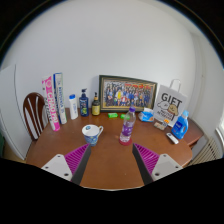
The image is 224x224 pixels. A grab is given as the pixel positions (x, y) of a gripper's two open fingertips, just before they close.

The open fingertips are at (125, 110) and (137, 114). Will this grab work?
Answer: Yes

